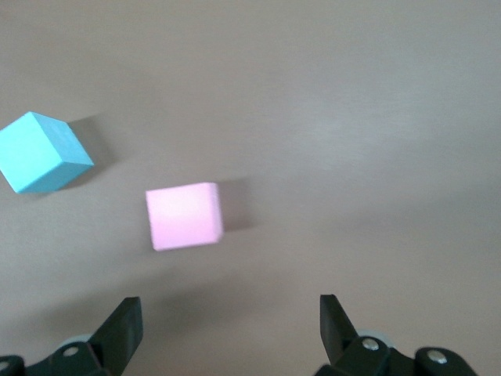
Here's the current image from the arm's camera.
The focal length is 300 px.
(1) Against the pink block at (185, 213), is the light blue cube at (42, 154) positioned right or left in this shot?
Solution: left
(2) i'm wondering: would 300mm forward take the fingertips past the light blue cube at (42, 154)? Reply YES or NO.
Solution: YES
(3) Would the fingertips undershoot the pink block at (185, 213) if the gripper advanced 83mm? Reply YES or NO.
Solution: YES
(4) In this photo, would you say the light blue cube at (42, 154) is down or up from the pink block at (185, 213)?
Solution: up
